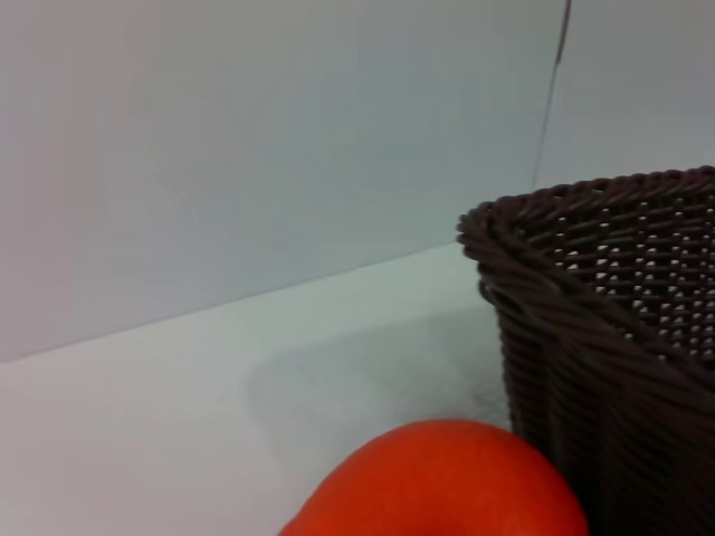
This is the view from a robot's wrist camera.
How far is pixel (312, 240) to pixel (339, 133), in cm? about 9.0 cm
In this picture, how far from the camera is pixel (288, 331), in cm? about 51.4 cm
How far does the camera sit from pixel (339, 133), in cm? about 49.0 cm
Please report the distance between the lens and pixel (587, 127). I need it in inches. about 23.5 in
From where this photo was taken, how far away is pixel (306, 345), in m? about 0.498 m
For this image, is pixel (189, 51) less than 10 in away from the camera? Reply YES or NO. NO
